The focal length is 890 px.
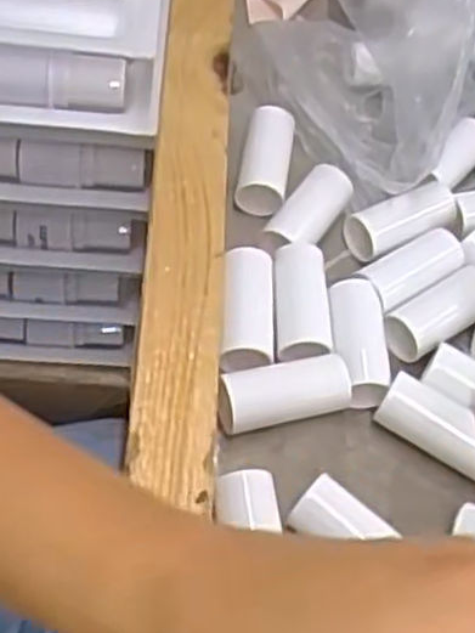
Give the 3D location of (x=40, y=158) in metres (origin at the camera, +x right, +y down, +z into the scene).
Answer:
(-0.089, -0.072, 0.407)

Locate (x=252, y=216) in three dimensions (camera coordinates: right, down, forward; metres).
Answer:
(0.006, -0.042, 0.375)

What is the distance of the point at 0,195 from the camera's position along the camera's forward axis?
1.356ft

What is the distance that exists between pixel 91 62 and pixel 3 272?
0.16 metres

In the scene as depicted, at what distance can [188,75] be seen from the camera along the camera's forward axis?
38.5cm

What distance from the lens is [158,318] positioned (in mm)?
315

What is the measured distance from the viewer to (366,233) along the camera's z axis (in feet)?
1.19

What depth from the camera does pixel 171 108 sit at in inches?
14.78

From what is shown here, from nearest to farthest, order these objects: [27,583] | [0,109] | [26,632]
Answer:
1. [27,583]
2. [0,109]
3. [26,632]

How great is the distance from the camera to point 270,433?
1.050 feet

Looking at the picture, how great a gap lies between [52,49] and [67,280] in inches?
6.11

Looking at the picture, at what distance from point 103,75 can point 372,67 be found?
12.8 centimetres

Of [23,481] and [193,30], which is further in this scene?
[193,30]

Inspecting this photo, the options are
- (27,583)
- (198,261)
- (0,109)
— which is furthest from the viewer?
(0,109)

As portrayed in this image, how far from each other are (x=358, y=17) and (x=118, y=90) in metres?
0.13

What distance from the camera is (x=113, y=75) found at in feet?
1.21

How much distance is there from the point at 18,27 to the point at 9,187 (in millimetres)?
79

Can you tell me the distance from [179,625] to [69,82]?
0.24 meters

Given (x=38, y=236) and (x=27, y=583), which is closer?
(x=27, y=583)

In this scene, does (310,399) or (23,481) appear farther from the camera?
(310,399)

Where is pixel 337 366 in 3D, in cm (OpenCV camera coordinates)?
(3.6, 1.8, 32.1)

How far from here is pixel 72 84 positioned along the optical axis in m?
0.37

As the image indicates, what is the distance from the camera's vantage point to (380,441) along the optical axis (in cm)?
33.0
